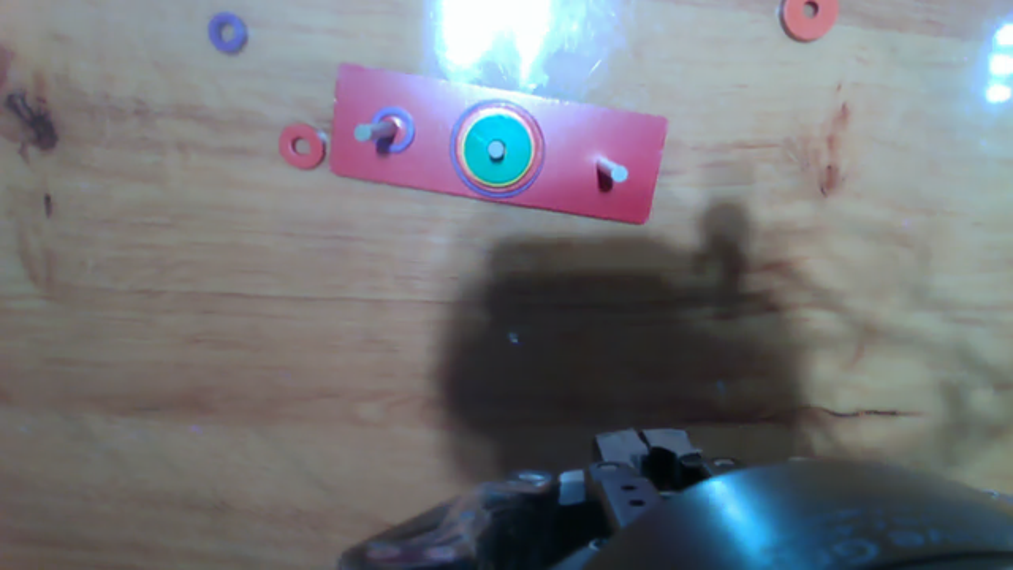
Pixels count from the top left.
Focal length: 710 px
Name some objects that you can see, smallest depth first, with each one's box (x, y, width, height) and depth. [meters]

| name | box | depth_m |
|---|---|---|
| green ring | [464, 114, 69, 73] | 0.357 |
| purple ring | [207, 13, 42, 41] | 0.385 |
| red peg board | [331, 65, 335, 158] | 0.395 |
| red ring | [279, 124, 45, 45] | 0.396 |

